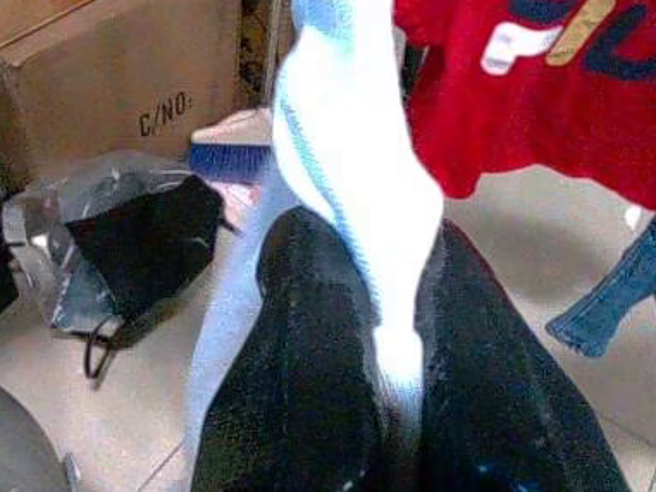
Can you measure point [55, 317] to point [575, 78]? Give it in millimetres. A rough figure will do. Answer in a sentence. That's roughly 784 mm.
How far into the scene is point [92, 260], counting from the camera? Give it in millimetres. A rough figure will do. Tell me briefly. About 951 mm from the camera.
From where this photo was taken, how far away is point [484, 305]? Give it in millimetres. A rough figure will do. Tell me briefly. Around 73 mm.
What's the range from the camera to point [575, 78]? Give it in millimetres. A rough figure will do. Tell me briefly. Looks like 600 mm.
